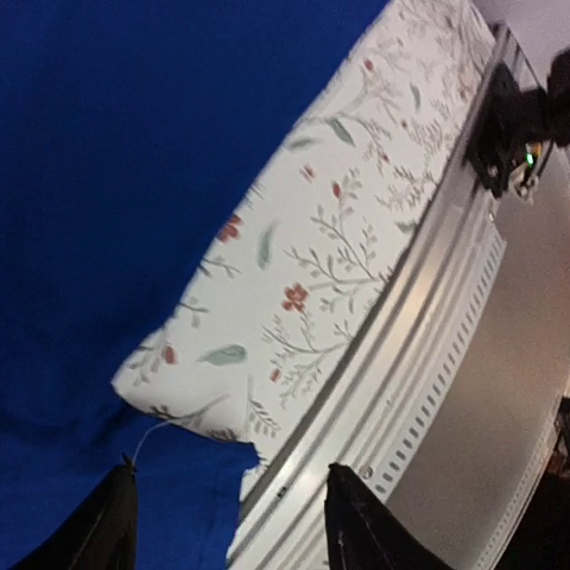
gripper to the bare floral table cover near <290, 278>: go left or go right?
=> Right.
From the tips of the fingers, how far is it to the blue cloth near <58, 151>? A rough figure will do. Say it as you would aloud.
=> Seventeen centimetres.
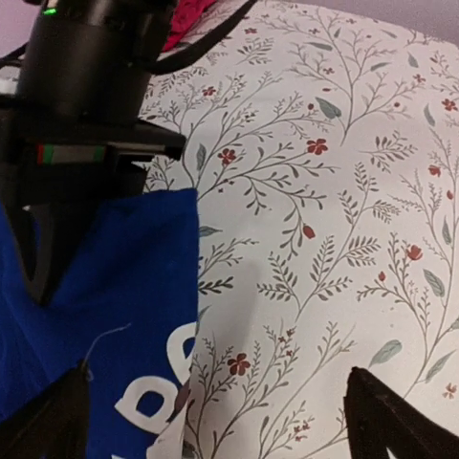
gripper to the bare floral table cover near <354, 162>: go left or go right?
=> Right.
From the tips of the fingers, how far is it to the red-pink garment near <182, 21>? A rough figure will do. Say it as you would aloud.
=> Forty centimetres.
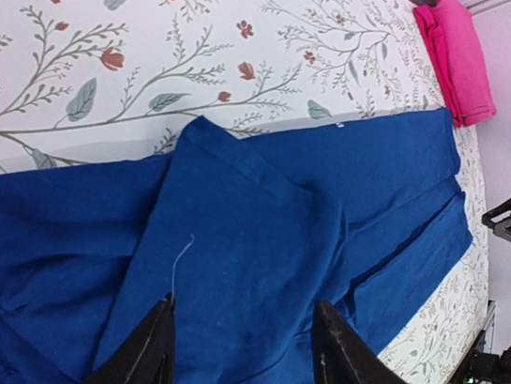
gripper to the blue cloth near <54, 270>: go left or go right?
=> Left.
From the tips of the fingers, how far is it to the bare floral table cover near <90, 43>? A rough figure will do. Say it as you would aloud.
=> Eighteen centimetres.
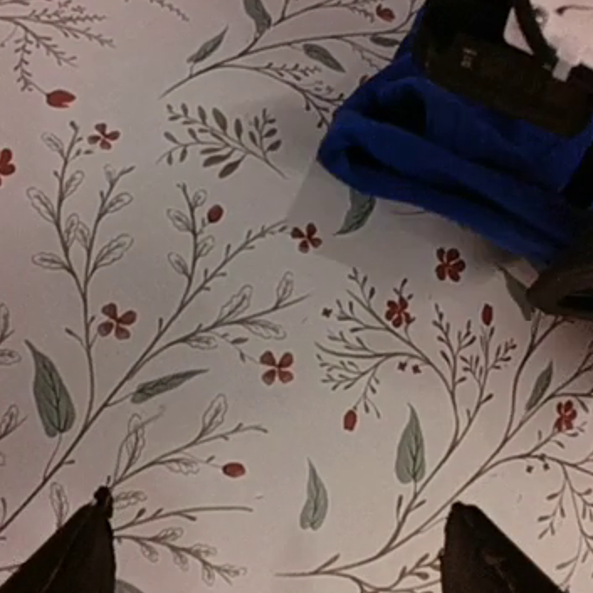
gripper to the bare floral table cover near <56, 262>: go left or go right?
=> Left.
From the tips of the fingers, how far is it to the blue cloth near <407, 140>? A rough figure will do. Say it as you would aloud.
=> Fifteen centimetres.
